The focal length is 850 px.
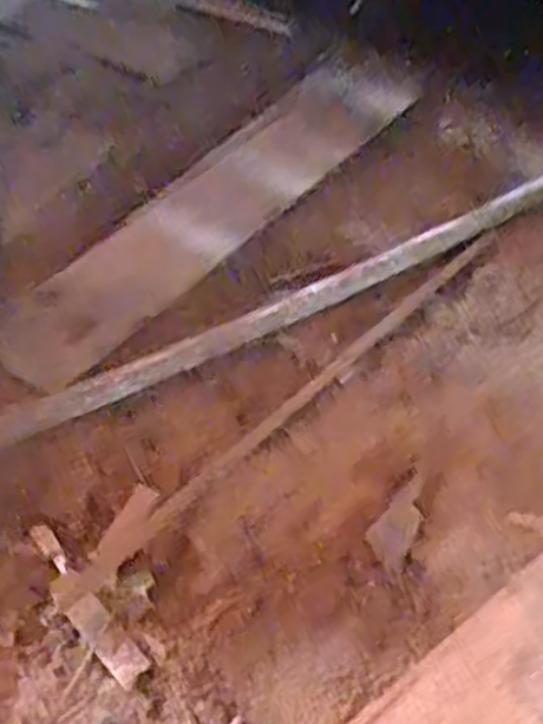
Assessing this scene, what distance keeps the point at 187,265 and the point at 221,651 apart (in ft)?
1.447

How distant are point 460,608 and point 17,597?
353 millimetres

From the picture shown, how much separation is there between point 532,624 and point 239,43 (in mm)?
872

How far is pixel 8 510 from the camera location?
718 mm

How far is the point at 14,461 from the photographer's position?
2.451 feet

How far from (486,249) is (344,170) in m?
0.228

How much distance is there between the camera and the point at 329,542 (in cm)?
70.5

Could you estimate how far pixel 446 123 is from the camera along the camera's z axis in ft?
3.762

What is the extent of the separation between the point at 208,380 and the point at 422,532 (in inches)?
9.88

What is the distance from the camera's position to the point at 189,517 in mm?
721

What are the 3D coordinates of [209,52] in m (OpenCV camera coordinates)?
(-0.086, -0.429, 1.210)

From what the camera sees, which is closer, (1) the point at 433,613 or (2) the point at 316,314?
(1) the point at 433,613

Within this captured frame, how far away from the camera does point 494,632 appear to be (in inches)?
25.22

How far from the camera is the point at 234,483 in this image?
2.430 ft

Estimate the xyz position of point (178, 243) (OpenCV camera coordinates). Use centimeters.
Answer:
(-9.9, -12.6, 91.8)

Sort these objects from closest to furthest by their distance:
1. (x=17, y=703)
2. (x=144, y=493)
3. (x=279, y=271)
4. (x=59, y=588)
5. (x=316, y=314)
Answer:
(x=17, y=703) < (x=59, y=588) < (x=144, y=493) < (x=316, y=314) < (x=279, y=271)

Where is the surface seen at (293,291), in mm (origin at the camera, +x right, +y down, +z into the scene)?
(23, -74, 902)

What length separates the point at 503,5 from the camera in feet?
3.480

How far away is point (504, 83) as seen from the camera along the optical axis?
3.706ft

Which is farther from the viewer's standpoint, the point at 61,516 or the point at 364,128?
the point at 364,128

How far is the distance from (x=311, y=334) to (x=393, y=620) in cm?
31.4

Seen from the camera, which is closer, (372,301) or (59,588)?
(59,588)

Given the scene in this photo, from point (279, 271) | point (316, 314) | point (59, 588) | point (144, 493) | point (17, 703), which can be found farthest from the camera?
point (279, 271)
